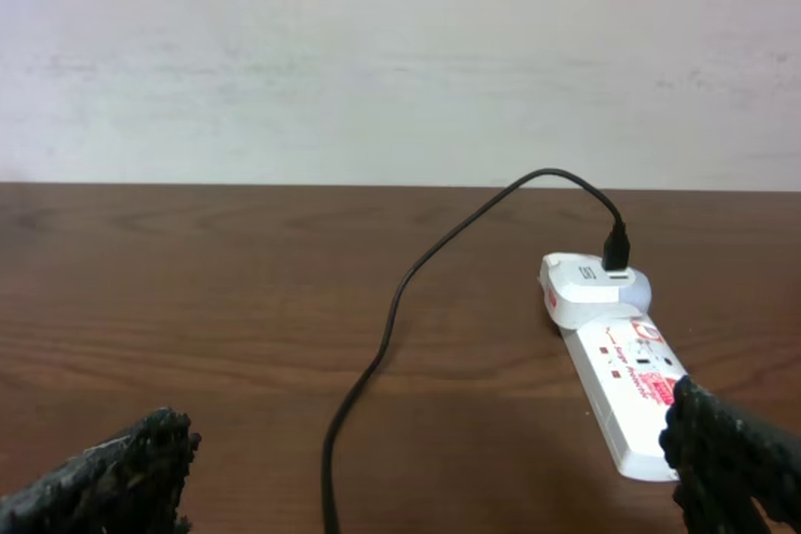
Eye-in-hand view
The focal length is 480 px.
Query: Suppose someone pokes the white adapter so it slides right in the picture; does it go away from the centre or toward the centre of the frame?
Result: away from the centre
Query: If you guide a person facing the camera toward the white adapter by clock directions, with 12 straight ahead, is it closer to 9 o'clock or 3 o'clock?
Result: 9 o'clock
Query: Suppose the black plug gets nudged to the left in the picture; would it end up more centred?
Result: yes
